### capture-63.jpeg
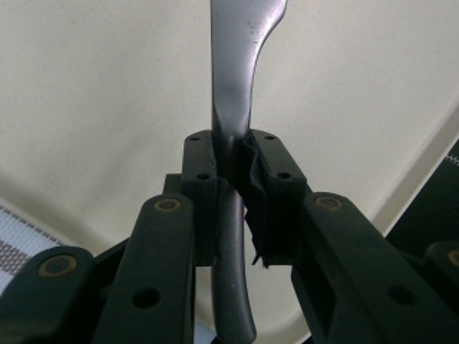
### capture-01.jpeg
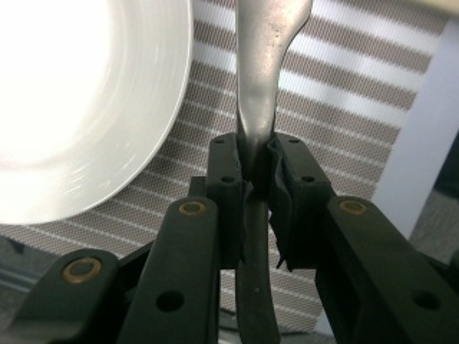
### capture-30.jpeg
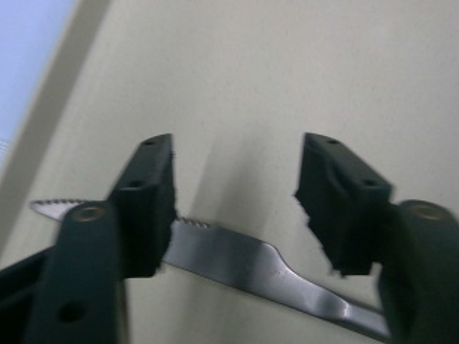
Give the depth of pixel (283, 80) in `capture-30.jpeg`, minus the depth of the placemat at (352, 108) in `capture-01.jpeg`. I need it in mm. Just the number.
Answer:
-52
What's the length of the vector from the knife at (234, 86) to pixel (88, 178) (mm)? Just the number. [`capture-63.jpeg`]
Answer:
83
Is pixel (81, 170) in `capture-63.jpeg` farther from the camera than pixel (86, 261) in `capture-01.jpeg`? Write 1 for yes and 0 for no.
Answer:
1
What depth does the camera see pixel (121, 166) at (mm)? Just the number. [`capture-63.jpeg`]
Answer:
140
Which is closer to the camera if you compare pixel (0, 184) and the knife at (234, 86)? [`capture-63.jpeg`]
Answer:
knife at (234, 86)
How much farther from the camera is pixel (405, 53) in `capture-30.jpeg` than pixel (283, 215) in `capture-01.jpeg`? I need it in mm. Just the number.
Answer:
64
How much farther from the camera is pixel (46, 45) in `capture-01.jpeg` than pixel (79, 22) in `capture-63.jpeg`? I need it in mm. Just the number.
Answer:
61
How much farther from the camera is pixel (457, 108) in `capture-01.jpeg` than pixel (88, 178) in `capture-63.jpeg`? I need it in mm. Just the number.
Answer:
55
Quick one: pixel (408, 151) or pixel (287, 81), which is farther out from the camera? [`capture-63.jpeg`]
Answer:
pixel (408, 151)
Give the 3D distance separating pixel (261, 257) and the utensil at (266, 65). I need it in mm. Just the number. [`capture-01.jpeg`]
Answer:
60
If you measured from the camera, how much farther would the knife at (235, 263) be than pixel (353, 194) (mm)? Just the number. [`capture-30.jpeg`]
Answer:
53
